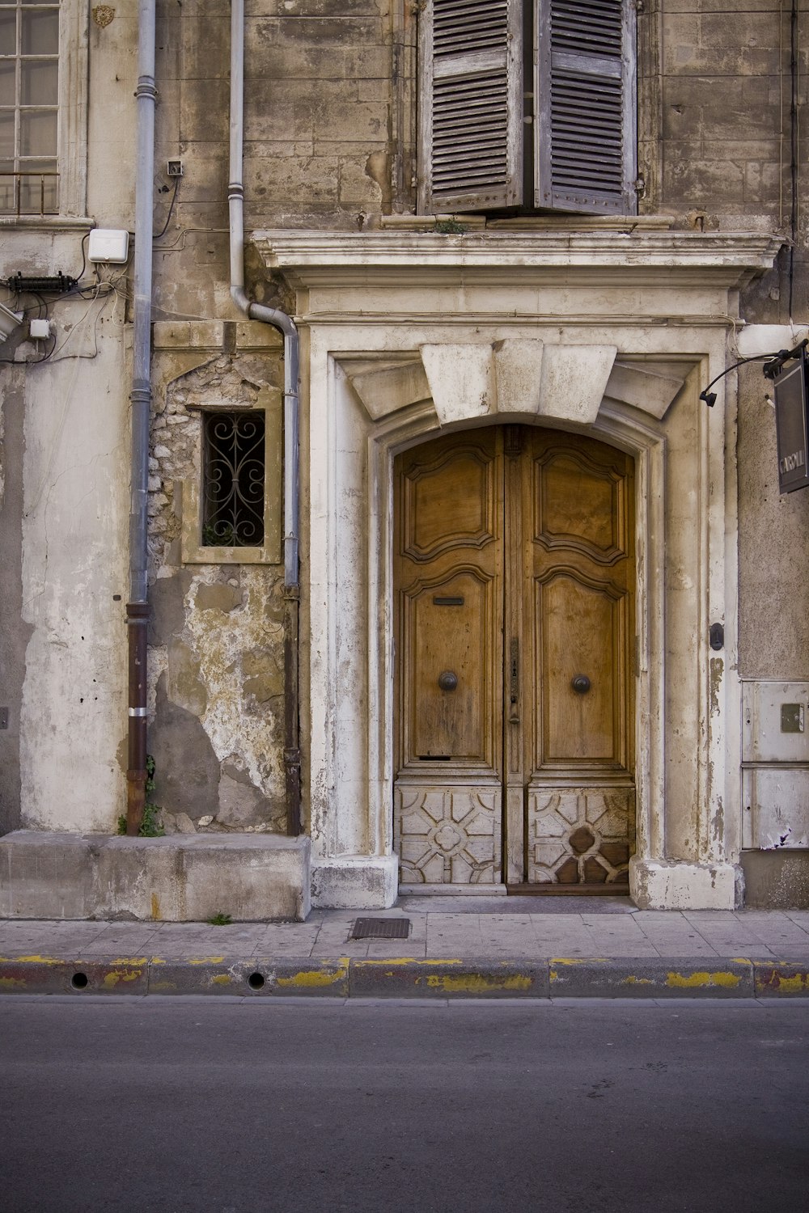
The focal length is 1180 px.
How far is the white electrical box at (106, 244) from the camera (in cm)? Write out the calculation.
Edge pixels: (88, 246), (128, 246)
Real size ≈ 27.4 cm
Size in pixels = 128 − 88 = 40 px
Depth = focal length × real size / size in pixels = 1180 × 27.4 / 40 = 808.3 cm
